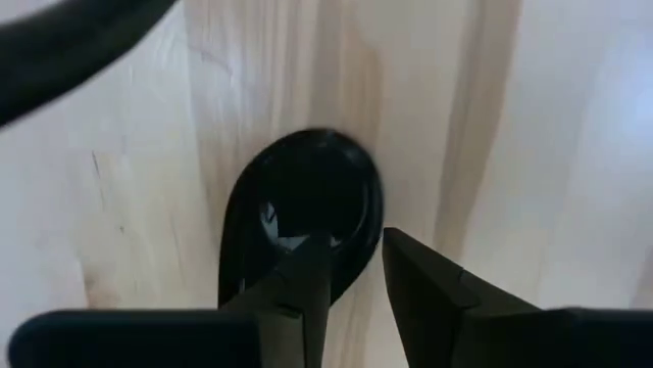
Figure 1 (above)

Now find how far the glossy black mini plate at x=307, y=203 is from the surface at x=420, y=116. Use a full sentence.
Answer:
Measured point to point, the surface at x=420, y=116 and the glossy black mini plate at x=307, y=203 are 5.0 cm apart.
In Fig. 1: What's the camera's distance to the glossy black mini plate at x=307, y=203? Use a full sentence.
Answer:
Along the camera's viewing axis, the glossy black mini plate at x=307, y=203 is 10.7 cm out.
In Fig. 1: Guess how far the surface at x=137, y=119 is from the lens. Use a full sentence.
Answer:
From where the picture was taken, the surface at x=137, y=119 is about 11.6 cm away.
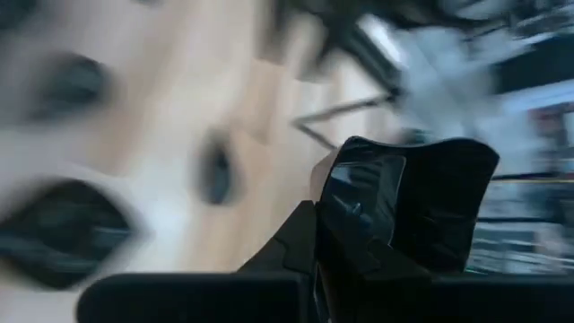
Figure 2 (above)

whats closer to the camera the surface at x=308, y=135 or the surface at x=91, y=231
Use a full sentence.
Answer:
Of the surface at x=308, y=135 and the surface at x=91, y=231, the one in front from the camera's view is the surface at x=91, y=231.
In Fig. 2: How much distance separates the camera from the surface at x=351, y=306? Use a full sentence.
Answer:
The depth at the surface at x=351, y=306 is 6.6 cm.
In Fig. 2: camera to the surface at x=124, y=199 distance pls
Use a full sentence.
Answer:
The surface at x=124, y=199 appears at a camera distance of 28.7 cm.
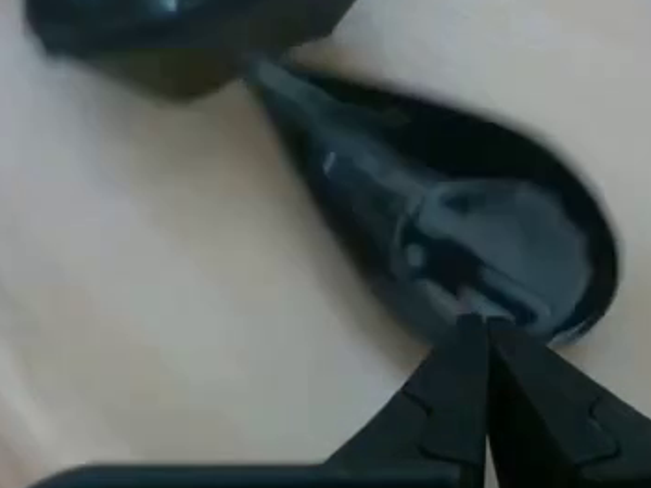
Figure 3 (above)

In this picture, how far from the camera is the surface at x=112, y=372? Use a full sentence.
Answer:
The surface at x=112, y=372 has a depth from the camera of 29.0 cm.
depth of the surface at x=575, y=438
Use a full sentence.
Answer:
Along the camera's viewing axis, the surface at x=575, y=438 is 6.0 cm out.
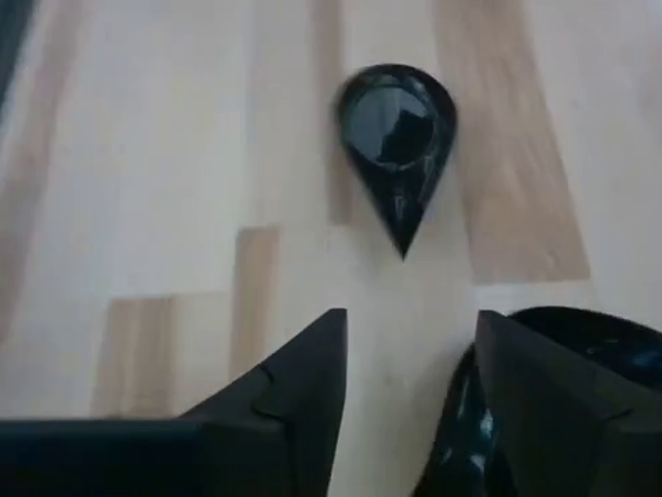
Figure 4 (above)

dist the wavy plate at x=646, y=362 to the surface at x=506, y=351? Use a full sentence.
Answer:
The distance from the wavy plate at x=646, y=362 to the surface at x=506, y=351 is 6.5 cm.
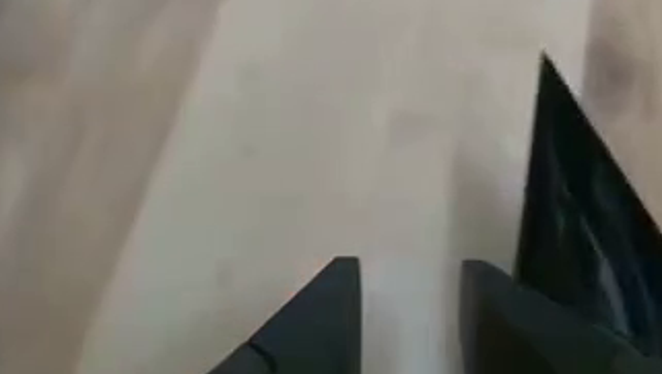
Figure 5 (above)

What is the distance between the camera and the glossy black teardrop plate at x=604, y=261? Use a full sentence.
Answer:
From where the picture was taken, the glossy black teardrop plate at x=604, y=261 is about 12.6 cm away.
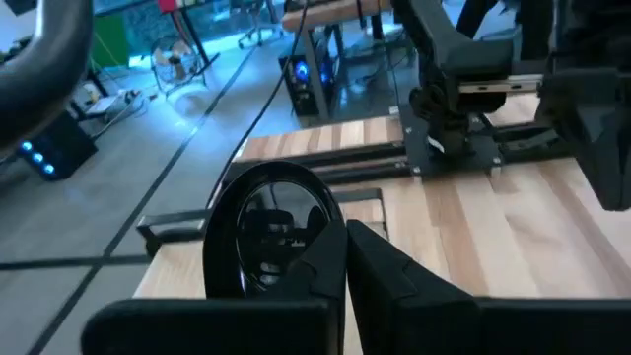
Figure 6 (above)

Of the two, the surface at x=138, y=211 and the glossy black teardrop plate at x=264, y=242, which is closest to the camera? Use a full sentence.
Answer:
Depth-wise, of the surface at x=138, y=211 and the glossy black teardrop plate at x=264, y=242, the nearer is the glossy black teardrop plate at x=264, y=242.
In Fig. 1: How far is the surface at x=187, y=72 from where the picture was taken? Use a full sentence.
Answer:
The camera sees the surface at x=187, y=72 at a depth of 11.2 cm.
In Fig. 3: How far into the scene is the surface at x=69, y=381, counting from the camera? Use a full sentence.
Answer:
The surface at x=69, y=381 sits 29.2 cm from the camera.
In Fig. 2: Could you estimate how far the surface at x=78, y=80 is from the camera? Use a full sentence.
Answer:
The estimated depth of the surface at x=78, y=80 from the camera is 27.5 cm.
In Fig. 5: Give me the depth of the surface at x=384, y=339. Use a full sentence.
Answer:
The depth at the surface at x=384, y=339 is 13.2 cm.
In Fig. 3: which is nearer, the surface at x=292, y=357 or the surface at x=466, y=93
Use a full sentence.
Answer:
Between the surface at x=292, y=357 and the surface at x=466, y=93, the one more in the foreground is the surface at x=292, y=357.
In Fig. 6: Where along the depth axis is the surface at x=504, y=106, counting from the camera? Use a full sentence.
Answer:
As far as I can tell, the surface at x=504, y=106 is 54.7 cm from the camera.
